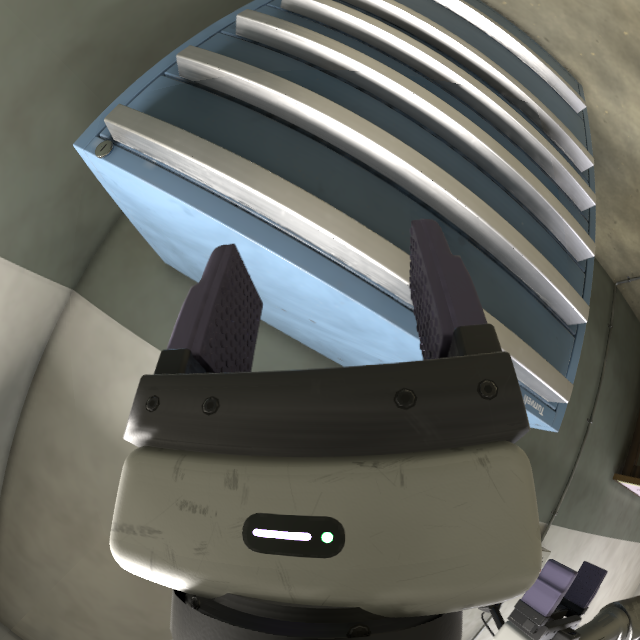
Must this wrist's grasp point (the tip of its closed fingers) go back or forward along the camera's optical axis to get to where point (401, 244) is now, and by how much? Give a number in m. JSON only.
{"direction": "forward", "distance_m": 0.165}

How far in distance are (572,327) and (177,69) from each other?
0.606m

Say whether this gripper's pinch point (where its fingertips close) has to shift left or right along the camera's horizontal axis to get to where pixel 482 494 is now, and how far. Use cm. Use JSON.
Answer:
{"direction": "right", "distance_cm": 2.6}

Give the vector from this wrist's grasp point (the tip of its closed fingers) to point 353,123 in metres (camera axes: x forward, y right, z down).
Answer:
(0.134, 0.029, -0.165)

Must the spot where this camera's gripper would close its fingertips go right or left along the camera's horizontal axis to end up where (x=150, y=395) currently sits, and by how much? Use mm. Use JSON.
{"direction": "left", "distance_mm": 47}

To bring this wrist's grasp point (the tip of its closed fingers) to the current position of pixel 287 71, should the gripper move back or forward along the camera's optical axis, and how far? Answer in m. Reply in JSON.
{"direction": "forward", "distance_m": 0.167}

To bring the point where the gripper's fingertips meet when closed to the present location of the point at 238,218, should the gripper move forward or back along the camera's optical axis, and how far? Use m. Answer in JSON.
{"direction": "forward", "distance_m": 0.135}

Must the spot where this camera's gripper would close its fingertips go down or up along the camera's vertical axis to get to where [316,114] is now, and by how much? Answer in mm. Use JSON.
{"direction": "up", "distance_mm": 175}

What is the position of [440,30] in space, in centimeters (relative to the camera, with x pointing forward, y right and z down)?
(33.2, 19.2, -46.1)

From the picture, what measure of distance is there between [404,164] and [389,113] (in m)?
0.106

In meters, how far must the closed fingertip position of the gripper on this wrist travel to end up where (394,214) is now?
0.200

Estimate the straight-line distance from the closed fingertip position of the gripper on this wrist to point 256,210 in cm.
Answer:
16.6

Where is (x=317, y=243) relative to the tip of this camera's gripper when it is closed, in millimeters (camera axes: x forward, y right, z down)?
(140, -5, -44)

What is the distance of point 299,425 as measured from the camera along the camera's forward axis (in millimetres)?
62

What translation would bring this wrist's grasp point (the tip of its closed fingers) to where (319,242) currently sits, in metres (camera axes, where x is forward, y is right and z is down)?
(0.136, -0.004, -0.044)

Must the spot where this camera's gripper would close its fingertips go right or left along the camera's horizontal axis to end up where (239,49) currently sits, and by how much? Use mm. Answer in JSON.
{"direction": "left", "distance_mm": 104}

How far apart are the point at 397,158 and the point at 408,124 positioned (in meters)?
0.099

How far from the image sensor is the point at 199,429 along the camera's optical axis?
0.214ft

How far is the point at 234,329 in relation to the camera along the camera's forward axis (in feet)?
0.371

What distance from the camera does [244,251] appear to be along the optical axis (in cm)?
30.2
